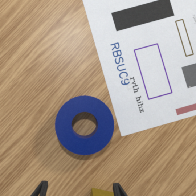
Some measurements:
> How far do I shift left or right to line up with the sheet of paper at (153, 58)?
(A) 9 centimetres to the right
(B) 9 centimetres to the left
A
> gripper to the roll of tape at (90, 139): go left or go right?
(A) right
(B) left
A
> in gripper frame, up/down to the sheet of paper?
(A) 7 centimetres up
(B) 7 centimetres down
A
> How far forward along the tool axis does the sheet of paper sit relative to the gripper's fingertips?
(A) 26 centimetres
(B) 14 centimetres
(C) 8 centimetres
B
